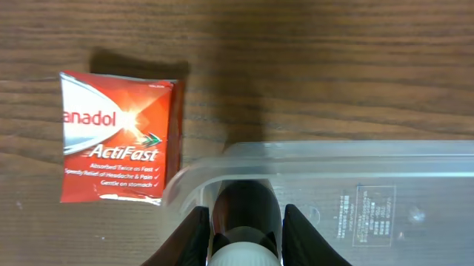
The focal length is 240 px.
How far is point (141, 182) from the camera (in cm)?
14.7
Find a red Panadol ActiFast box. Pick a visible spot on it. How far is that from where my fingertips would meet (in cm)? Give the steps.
Where the fingertips would meet: pixel (236, 218), depth: about 9.5 cm
Red Panadol ActiFast box: pixel (118, 137), depth: about 14.3 cm
Ahead = object depth - fingertip depth = 14.3 - 9.5 = 4.8 cm
Right of the fingertips: about -7.1 cm
Down from the fingertips: about -3.2 cm
Total distance = sqrt(ahead^2 + right^2 + down^2) = sqrt(4.8^2 + (-7.1)^2 + (-3.2)^2) = 9.1 cm
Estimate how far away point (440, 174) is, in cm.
18.0
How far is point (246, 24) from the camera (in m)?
0.169
